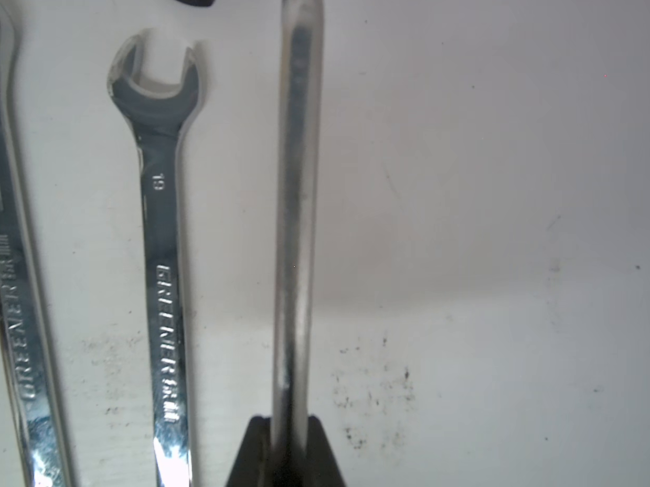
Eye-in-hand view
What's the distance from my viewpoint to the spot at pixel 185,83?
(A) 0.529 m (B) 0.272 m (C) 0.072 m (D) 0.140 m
(D)
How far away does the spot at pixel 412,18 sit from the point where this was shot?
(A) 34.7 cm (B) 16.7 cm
(B)
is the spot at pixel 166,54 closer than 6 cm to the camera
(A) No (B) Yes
(A)
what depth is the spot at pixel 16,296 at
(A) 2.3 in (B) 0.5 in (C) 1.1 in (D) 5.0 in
(D)
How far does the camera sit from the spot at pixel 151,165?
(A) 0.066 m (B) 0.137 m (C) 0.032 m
(B)
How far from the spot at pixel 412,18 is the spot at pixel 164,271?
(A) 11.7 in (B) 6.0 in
(B)
